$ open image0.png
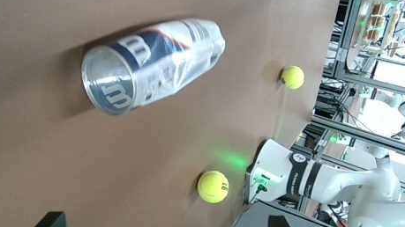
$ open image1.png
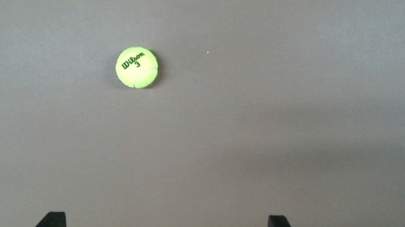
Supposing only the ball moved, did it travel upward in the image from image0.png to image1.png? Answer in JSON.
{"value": "yes"}
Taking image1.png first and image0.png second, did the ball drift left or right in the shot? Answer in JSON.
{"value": "right"}
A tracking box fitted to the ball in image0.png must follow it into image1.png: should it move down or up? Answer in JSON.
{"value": "up"}
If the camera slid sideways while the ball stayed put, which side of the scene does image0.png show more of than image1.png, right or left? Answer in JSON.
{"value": "left"}
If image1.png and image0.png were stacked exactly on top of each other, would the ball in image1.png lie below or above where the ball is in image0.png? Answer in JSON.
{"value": "above"}
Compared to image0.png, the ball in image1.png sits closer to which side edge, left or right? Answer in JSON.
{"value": "left"}
